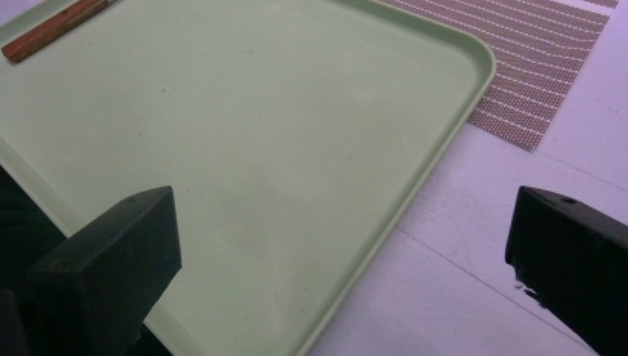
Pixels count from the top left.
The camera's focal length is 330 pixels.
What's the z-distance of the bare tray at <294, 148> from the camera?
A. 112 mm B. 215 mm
B
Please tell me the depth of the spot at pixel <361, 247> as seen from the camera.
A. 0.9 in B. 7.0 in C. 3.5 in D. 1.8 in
B
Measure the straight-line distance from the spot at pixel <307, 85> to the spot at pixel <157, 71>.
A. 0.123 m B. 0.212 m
A
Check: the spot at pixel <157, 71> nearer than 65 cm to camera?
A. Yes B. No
A
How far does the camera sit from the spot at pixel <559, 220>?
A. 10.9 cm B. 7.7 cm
B
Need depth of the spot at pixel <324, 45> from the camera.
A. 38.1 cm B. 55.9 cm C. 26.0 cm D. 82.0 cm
C
